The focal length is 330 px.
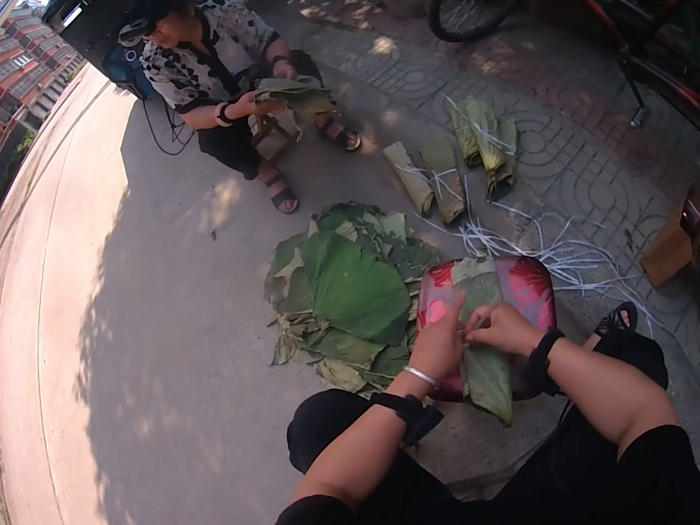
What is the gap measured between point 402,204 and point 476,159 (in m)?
0.309

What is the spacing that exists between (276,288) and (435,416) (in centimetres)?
74.1

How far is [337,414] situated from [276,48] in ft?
3.411

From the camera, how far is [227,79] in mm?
931

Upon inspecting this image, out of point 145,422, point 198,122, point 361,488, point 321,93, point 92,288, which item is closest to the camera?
point 361,488

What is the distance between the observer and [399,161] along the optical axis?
112.3 cm

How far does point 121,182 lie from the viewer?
2.087 m

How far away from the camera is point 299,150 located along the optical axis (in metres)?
1.389

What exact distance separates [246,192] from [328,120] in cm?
49.9

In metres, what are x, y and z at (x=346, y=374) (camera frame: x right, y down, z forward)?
(-0.004, 0.310, 0.882)

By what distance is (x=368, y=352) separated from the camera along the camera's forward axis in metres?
0.843

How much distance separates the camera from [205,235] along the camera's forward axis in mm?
1429

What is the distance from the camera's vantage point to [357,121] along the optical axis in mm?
1313

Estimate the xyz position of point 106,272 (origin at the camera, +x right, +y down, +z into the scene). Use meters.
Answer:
(-1.531, 0.077, 1.685)

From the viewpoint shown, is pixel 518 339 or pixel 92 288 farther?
pixel 92 288

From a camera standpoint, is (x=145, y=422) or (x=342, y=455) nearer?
(x=342, y=455)

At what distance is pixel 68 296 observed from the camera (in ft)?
5.933

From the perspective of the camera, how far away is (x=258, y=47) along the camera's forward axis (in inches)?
35.46

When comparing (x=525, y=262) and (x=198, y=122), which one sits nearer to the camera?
(x=525, y=262)

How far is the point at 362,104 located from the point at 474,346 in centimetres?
114.7

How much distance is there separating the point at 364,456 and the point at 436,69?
4.634 feet

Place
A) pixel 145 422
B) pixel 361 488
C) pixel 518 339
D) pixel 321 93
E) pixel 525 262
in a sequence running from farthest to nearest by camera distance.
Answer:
pixel 145 422 > pixel 321 93 > pixel 525 262 > pixel 518 339 > pixel 361 488

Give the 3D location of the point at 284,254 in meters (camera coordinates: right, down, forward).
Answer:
(-0.222, -0.029, 1.115)
